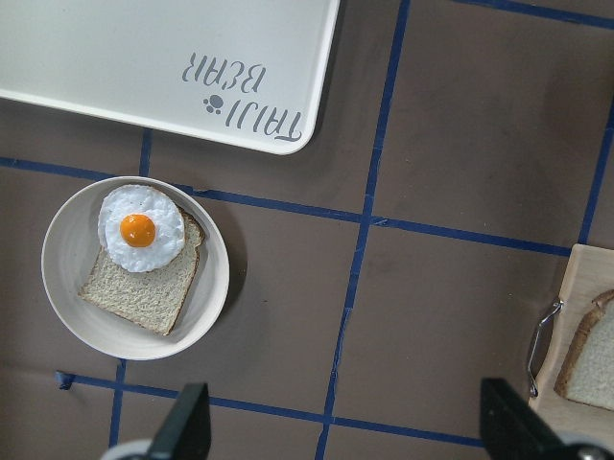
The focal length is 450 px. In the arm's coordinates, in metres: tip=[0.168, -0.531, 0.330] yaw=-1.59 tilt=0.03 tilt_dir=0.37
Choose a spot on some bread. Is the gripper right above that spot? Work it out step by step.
Bread: at (590, 354)
Spot straight below the gripper: (324, 257)
Gap right in the image ≈ 0.282 m
Gap up in the image ≈ -0.108 m
Image right, in the arm's axes = (cos(yaw), sin(yaw)) = (cos(-1.59), sin(-1.59)) = (-0.019, -1.000)
Image up, in the arm's axes = (-sin(yaw), cos(yaw)) = (1.000, -0.019)
Move = gap right · image right + gap up · image up = 0.282 · (-0.019, -1.000) + (-0.108) · (1.000, -0.019) = (-0.113, -0.280) m
New position = tip + move = (0.168, -0.531) + (-0.113, -0.280) = (0.055, -0.811) m
Distance to move = √((-0.113)² + (-0.280)²) = 0.302 m
Lined up (within 0.02 m)? 0.302 ≥ 0.02, so no
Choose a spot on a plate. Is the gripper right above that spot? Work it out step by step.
Plate: at (67, 287)
Spot straight below the gripper: (324, 257)
Gap right in the image ≈ -0.279 m
Gap up in the image ≈ -0.026 m
Image right, in the arm's axes = (cos(yaw), sin(yaw)) = (cos(-1.59), sin(-1.59)) = (-0.019, -1.000)
Image up, in the arm's axes = (-sin(yaw), cos(yaw)) = (1.000, -0.019)
Move = gap right · image right + gap up · image up = -0.279 · (-0.019, -1.000) + (-0.026) · (1.000, -0.019) = (-0.021, 0.279) m
New position = tip + move = (0.168, -0.531) + (-0.021, 0.279) = (0.147, -0.252) m
Distance to move = √((-0.021)² + 0.279²) = 0.280 m
Lined up (within 0.02 m)? 0.280 ≥ 0.02, so no
